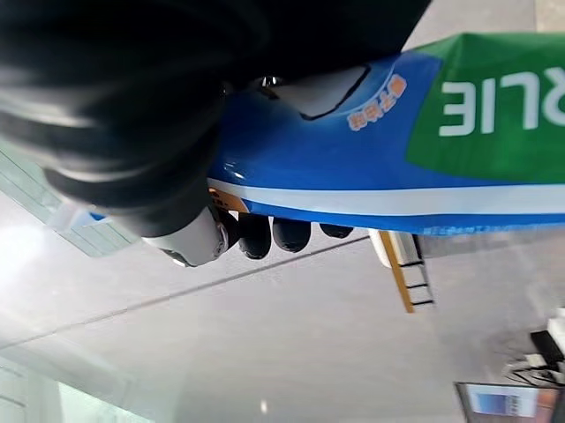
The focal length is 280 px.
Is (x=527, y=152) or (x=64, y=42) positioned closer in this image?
(x=64, y=42)

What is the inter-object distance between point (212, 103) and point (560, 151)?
80mm

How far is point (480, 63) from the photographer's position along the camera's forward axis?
0.224ft

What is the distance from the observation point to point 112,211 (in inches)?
2.69

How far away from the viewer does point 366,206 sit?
87 millimetres

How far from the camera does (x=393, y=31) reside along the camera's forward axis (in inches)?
2.85

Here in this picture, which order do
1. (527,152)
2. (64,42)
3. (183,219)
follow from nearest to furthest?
1. (64,42)
2. (527,152)
3. (183,219)

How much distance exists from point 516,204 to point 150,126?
86 millimetres

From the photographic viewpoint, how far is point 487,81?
0.223 feet

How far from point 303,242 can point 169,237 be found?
0.234 ft

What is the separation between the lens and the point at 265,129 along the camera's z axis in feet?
0.317

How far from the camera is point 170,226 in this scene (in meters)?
0.083

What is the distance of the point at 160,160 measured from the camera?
0.060 metres

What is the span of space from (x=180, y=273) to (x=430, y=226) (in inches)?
29.45

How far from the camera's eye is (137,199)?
6.6 centimetres

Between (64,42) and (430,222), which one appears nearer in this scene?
(64,42)

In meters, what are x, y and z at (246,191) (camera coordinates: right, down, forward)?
(-0.008, -0.012, 0.103)

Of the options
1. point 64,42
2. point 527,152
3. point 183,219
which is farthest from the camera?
point 183,219

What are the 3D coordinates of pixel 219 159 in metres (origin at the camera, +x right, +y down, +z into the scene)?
(-0.018, -0.024, 0.102)

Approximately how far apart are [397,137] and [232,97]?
0.056m

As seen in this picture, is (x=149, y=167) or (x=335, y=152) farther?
(x=335, y=152)

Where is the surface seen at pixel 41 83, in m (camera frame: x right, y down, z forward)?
(-0.037, -0.023, 0.045)

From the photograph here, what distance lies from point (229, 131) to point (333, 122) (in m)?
0.035
